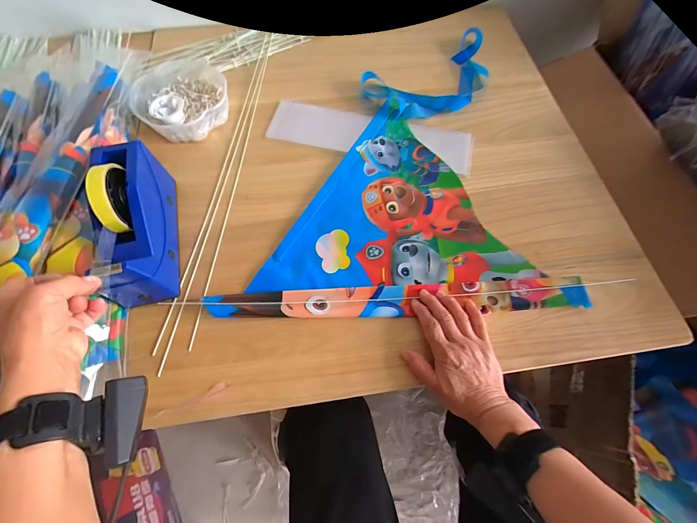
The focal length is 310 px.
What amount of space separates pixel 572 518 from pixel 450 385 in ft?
0.463

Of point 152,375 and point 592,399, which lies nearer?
point 152,375

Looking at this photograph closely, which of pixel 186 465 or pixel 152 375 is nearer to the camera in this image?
pixel 152 375

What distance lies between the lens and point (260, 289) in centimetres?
42.9

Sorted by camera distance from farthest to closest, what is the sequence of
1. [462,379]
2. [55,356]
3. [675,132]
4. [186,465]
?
[186,465] > [675,132] > [462,379] > [55,356]

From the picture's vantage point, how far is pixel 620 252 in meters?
0.482

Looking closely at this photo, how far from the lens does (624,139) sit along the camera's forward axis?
24.46 inches

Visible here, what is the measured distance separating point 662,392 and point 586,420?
164 mm

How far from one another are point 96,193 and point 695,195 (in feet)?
3.124

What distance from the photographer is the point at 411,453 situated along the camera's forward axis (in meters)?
0.785

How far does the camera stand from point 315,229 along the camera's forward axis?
1.548 ft

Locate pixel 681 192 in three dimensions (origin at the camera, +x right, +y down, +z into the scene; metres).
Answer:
(0.646, -0.133, 0.604)

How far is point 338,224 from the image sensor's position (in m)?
0.478

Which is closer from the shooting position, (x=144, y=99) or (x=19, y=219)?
(x=19, y=219)

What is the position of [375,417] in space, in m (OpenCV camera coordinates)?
(0.071, 0.405, 0.807)

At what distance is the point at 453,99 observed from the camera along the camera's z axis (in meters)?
0.583

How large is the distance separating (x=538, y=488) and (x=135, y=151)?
0.592 metres

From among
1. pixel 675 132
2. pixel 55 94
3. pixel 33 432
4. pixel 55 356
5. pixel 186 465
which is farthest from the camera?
pixel 186 465

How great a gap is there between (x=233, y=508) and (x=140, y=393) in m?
0.665

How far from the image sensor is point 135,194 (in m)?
0.386

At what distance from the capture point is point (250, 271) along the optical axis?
0.453 m

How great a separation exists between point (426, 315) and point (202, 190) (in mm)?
393

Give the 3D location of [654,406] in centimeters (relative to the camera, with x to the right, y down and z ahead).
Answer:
(56.8, 26.9, 57.7)
